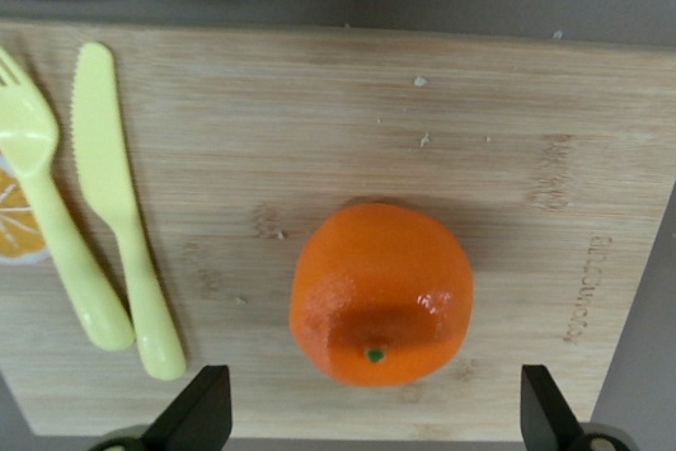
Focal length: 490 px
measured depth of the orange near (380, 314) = 7.0 inches
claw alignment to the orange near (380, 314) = 0.0 inches to the right, 0.6 inches up
